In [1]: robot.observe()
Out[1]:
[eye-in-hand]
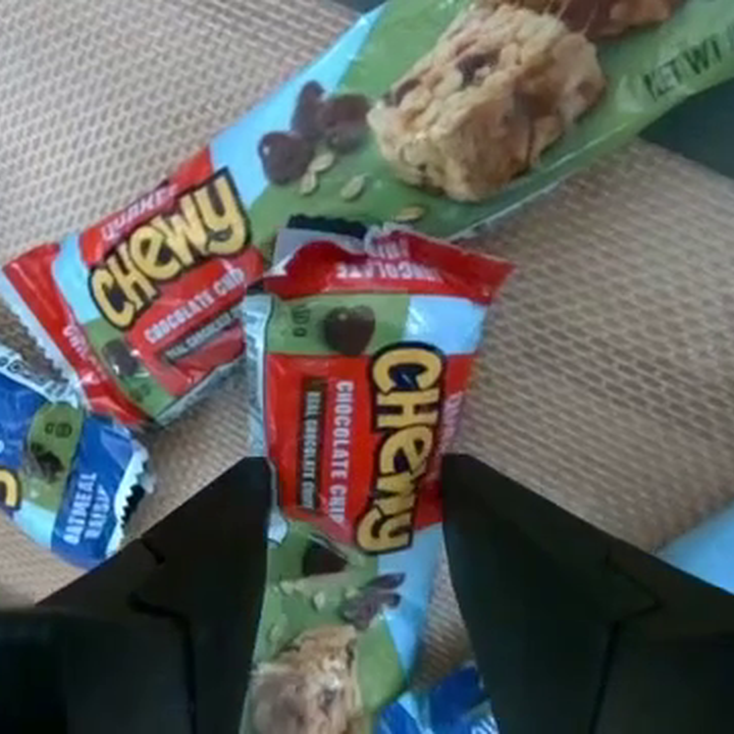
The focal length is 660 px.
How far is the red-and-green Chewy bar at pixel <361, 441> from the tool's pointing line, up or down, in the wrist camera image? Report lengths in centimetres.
Offset is 1 cm up.

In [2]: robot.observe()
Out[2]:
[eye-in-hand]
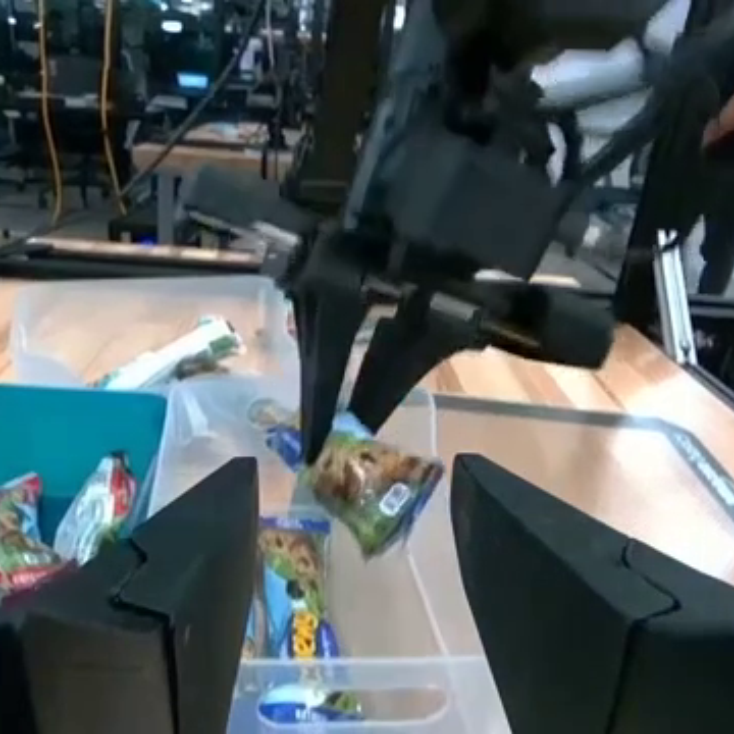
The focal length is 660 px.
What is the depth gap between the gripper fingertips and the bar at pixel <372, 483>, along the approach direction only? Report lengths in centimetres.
Approx. 12 cm.

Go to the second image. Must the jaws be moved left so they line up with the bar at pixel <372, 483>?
No

